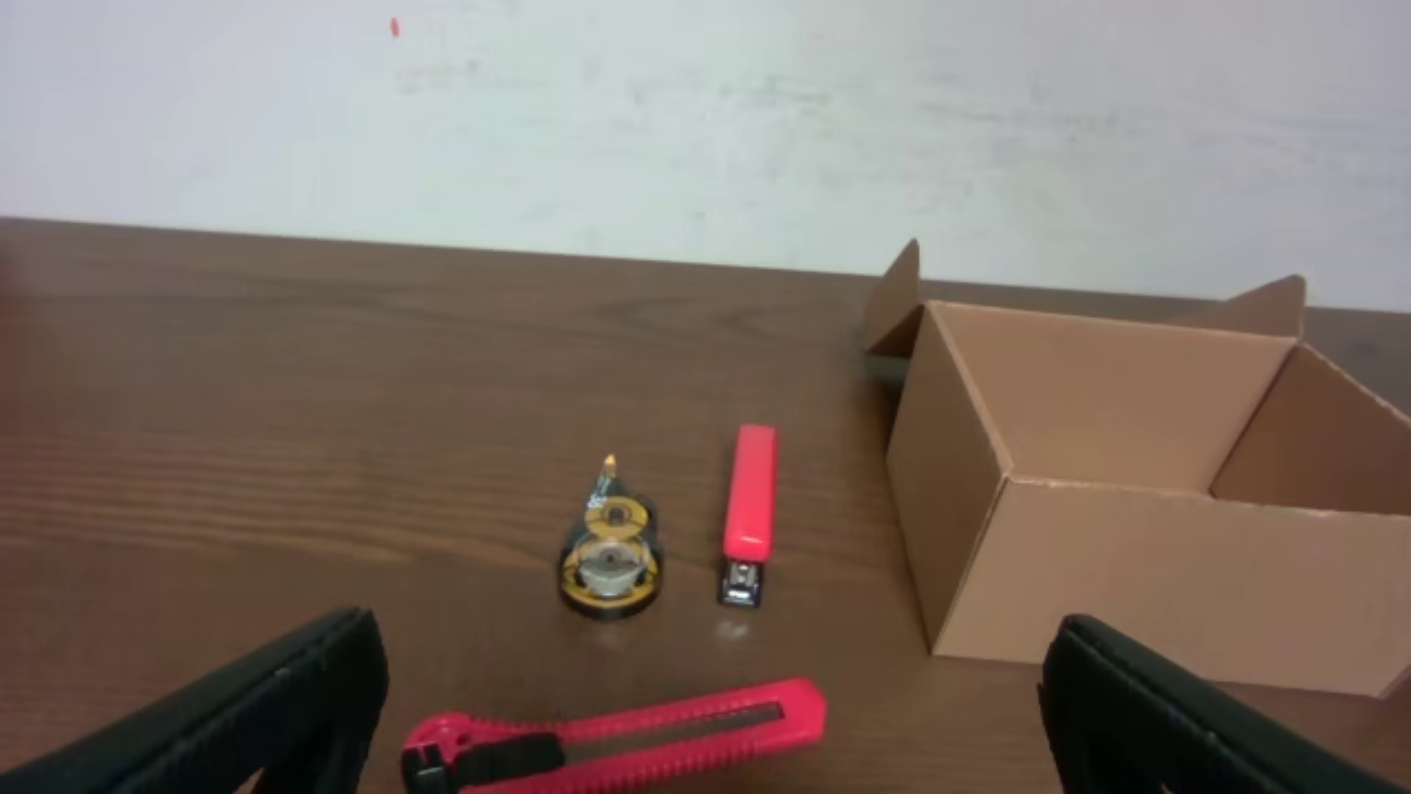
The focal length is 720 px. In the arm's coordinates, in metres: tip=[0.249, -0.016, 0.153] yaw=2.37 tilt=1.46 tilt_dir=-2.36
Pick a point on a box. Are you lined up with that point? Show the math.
Box: pixel (1149, 470)
Spot straight below the gripper: below the image
Offset right in the image ~ 0.259 m
Offset up in the image ~ 0.251 m
Image right, in the arm's axes = (cos(yaw), sin(yaw)) = (cos(2.37), sin(2.37)) = (-0.717, 0.697)
Image up, in the arm's axes = (-sin(yaw), cos(yaw)) = (-0.697, -0.717)
Move = offset right * image right + offset up * image up = 0.259 * (-0.717, 0.697) + 0.251 * (-0.697, -0.717) = (-0.361, 0.001) m
New position = tip + move = (0.249, -0.016) + (-0.361, 0.001) = (-0.112, -0.015) m
Length of the move = sqrt((-0.361)**2 + 0.001**2) = 0.361 m
Lined up (within 0.02 m)? 0.361 >= 0.02, so no
